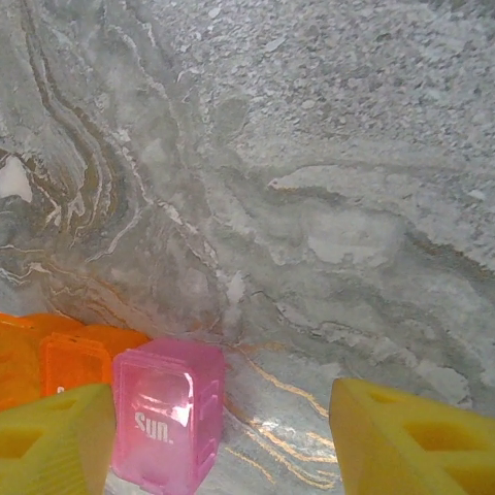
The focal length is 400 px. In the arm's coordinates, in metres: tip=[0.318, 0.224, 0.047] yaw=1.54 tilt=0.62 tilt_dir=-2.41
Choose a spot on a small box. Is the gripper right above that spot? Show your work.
Small box: pixel (167, 386)
Where the gripper would land: (267, 364)
Gap right in the image ≈ -0.020 m
Gap up in the image ≈ -0.002 m
Image right, in the arm's axes = (cos(yaw), sin(yaw)) = (cos(1.54), sin(1.54)) = (0.031, 1.000)
Image up, in the arm's axes = (-sin(yaw), cos(yaw)) = (-1.000, 0.031)
Move = gap right × image right + gap up × image up = -0.020 × (0.031, 1.000) + (-0.002) × (-1.000, 0.031) = (0.001, -0.020) m
New position = tip + move = (0.318, 0.224) + (0.001, -0.020) = (0.319, 0.204) m
Length of the move = √(0.001² + (-0.020)²) = 0.02002 m
Lined up (within 0.02 m)? 0.02002 ≥ 0.02, so no
